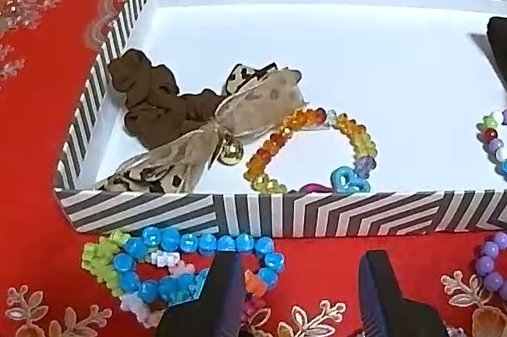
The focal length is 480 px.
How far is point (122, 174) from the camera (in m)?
0.22
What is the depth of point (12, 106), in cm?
29.7
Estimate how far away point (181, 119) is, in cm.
26.8
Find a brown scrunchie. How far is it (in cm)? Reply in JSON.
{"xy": [161, 115], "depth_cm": 26.4}
